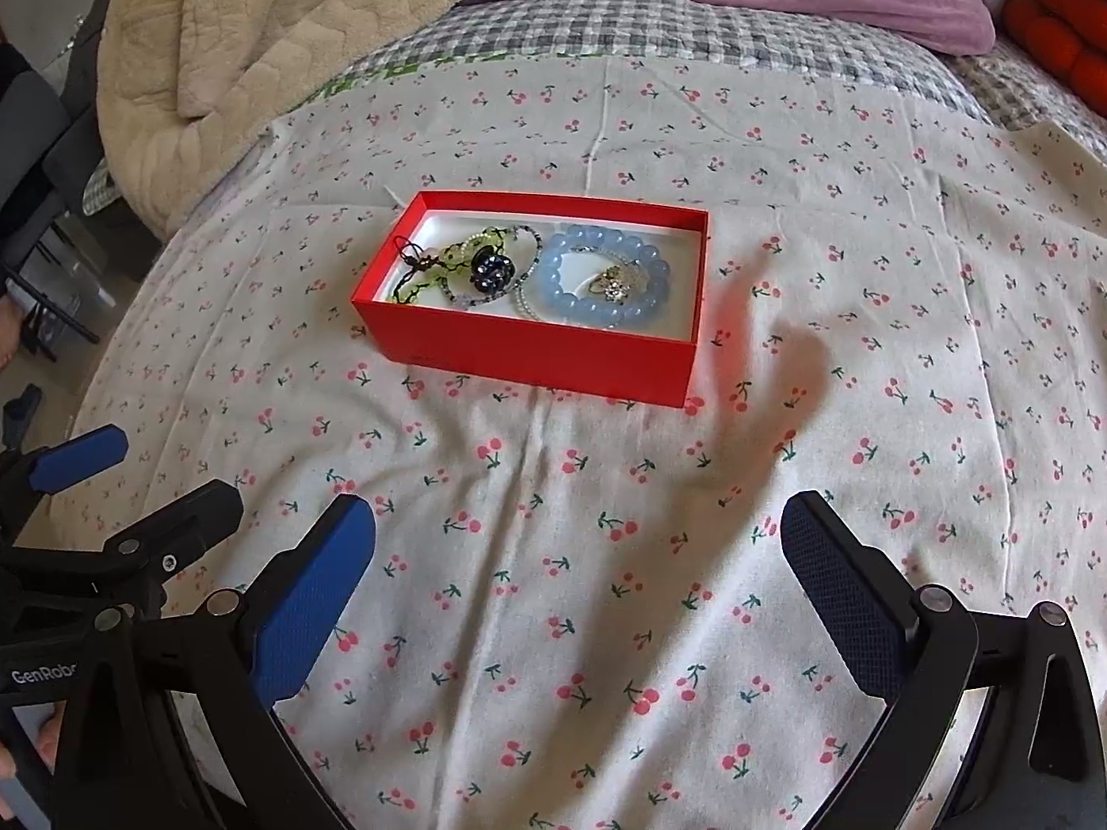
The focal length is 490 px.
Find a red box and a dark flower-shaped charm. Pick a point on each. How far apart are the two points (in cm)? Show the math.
Red box: pixel (530, 348), depth: about 23.3 cm
Dark flower-shaped charm: pixel (490, 270), depth: about 25.0 cm
Difference across the image: about 4.7 cm
Depth difference = 25.0 - 23.3 = 1.7 cm
Straight-line distance = sqrt(difference across the image^2 + depth difference^2) = sqrt(4.7^2 + 1.7^2) = 5.0 cm
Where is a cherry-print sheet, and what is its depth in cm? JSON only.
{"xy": [895, 355], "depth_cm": 22.9}
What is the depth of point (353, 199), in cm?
36.3
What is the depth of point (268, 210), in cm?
37.8
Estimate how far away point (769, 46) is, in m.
0.389
